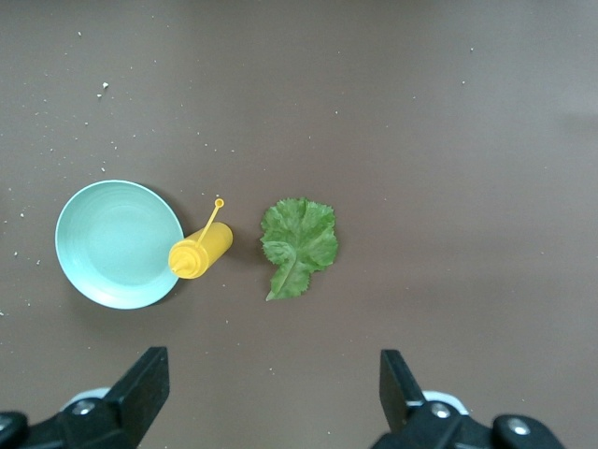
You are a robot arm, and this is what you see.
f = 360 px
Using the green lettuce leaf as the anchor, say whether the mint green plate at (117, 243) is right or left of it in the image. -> left
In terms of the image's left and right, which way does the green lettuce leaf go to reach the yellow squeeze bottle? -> left
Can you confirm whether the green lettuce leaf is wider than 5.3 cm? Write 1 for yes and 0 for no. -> 1
